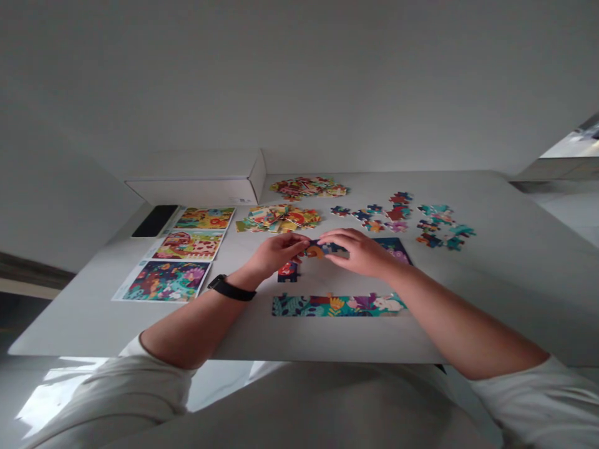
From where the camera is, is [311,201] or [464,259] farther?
[311,201]

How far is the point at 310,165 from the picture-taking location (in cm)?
76.1

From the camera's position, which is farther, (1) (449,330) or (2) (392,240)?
(2) (392,240)

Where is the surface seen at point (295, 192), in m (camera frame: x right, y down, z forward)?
(-0.013, -0.140, 0.659)

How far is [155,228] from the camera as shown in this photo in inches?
22.20

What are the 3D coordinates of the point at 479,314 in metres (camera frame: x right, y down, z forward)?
(0.257, 0.170, 0.276)

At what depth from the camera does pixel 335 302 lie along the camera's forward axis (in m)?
0.387

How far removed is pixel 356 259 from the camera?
13.39 inches

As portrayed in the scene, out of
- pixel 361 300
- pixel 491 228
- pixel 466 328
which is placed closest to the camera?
pixel 466 328

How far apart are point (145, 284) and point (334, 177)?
698 mm

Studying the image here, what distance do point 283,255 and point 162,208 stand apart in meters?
0.502

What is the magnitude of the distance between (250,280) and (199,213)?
39.4 centimetres

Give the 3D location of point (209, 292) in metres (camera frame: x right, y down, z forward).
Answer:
(-0.150, 0.149, 0.317)

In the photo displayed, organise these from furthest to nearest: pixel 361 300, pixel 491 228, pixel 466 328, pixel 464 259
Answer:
pixel 491 228 > pixel 464 259 > pixel 361 300 > pixel 466 328

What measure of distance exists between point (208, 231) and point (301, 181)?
37.7 cm

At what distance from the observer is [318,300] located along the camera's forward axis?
15.36 inches

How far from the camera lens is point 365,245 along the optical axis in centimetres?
34.1

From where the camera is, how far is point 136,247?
20.34 inches

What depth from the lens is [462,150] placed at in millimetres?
792

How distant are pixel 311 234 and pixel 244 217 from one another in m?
0.210

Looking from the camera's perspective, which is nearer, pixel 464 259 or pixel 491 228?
pixel 464 259

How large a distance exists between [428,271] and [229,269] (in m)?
0.459

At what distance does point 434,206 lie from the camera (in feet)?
1.972
